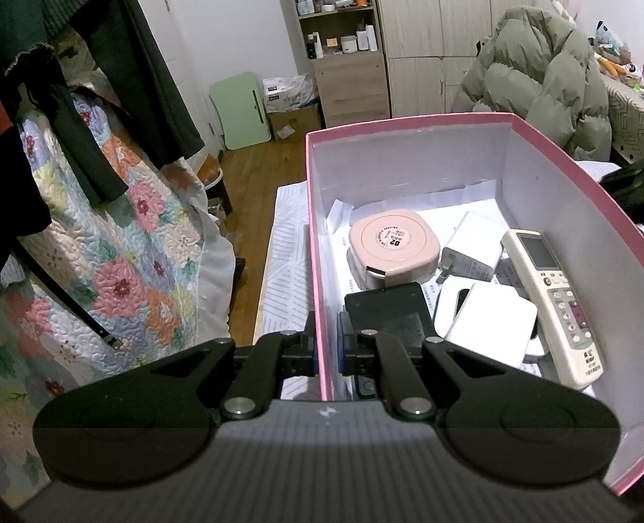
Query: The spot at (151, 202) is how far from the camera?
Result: 819 mm
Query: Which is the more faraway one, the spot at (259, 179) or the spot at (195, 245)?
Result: the spot at (259, 179)
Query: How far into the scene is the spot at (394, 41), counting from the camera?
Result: 1456 mm
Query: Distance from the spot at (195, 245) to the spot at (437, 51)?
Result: 1743 mm
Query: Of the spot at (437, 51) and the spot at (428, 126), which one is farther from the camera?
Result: the spot at (437, 51)
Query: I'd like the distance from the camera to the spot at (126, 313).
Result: 589 mm
